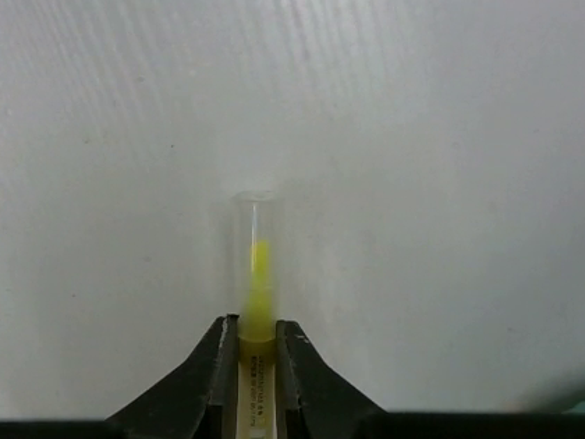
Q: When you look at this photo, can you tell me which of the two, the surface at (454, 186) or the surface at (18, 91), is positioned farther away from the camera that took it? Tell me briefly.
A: The surface at (454, 186).
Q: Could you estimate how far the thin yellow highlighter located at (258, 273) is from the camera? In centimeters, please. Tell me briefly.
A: Estimated at 16.1cm.
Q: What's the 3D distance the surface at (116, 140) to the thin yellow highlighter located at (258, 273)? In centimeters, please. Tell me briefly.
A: Close to 5.5cm.
